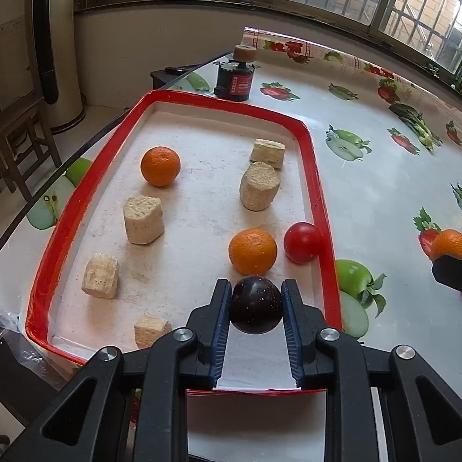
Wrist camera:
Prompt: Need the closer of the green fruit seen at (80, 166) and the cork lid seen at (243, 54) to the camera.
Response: Closer: the green fruit

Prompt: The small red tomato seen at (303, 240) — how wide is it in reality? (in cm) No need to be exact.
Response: Best guess: 3 cm.

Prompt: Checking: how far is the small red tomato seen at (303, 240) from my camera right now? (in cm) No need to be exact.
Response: Close to 19 cm.

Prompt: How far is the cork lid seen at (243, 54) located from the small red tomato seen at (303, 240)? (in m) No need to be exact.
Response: Close to 0.30 m.

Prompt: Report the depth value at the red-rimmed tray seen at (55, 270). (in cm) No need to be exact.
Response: Somewhere near 13 cm.

